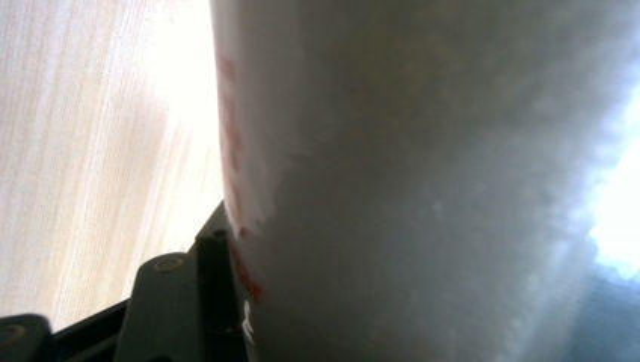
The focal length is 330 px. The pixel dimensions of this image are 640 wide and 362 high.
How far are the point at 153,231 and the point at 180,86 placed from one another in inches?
3.80

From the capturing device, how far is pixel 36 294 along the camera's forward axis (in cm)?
18.2

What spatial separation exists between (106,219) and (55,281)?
0.140ft

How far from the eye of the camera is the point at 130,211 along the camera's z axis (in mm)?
210

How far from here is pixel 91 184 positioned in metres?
0.188

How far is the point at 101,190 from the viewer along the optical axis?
0.641 ft

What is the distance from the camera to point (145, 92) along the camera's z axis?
0.192 m

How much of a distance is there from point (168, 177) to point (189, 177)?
13mm

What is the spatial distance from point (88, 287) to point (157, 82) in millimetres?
142

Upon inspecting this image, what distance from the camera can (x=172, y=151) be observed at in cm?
20.6

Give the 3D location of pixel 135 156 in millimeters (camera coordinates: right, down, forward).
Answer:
(-114, -15, 202)

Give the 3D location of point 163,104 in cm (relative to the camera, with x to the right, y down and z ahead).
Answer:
(-9.3, -4.6, 19.6)

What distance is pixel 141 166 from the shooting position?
0.672ft

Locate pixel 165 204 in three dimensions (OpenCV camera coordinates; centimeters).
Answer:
(-10.0, 1.5, 21.2)

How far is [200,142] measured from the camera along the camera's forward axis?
209mm

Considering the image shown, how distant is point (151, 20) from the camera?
176 millimetres
